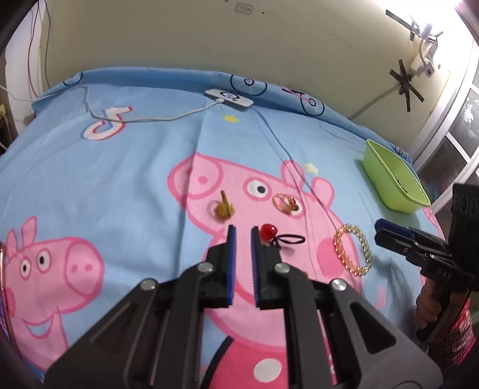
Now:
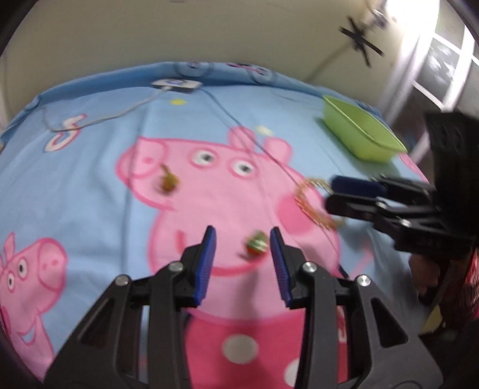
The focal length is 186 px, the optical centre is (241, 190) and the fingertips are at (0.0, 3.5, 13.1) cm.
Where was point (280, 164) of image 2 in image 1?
[324, 206]
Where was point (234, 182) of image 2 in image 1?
[283, 219]
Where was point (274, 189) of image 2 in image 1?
[317, 232]
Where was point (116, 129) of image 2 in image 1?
[167, 134]
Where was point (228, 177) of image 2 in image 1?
[279, 213]
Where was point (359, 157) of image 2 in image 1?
[389, 207]
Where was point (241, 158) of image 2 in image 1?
[291, 195]
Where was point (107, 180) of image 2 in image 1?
[157, 191]
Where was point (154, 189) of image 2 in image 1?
[209, 214]
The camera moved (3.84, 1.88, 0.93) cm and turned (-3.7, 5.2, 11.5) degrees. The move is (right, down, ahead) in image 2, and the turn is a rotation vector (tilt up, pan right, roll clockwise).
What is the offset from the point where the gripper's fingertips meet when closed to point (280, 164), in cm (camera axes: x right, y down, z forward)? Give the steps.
Same point in image 1: (324, 206)
Lens distortion: too large to triangulate
Estimated depth ≈ 21.6 cm
Right of the camera = (x − centre x) × depth ÷ focal length = (280 − 241) × 21.6 ÷ 186 = 4.5 cm
Down from the camera = (y − centre y) × depth ÷ focal length = (164 − 190) × 21.6 ÷ 186 = -3.0 cm
From the fingertips = (right, down, depth) − fingertips = (4.5, -3.0, 21.6) − (0.0, 3.5, 13.1) = (4.5, -6.5, 8.5) cm
Is that point where the fingertips would close? no
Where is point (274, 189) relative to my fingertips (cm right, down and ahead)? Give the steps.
Same point in image 1: (317, 232)
Lens distortion: too large to triangulate
Estimated depth ≈ 18.8 cm
Right of the camera = (x − centre x) × depth ÷ focal length = (274 − 241) × 18.8 ÷ 186 = 3.3 cm
Down from the camera = (y − centre y) × depth ÷ focal length = (189 − 190) × 18.8 ÷ 186 = -0.1 cm
From the fingertips = (right, down, depth) − fingertips = (3.3, -0.1, 18.8) − (0.0, 3.5, 13.1) = (3.3, -3.6, 5.7) cm
Is that point where the fingertips would close? no
